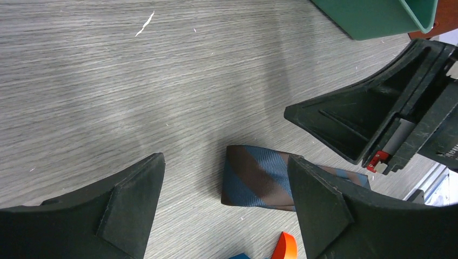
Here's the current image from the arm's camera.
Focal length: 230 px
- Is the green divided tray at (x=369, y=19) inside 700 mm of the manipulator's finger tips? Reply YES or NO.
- YES
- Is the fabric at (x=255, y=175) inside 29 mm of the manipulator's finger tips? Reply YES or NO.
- NO
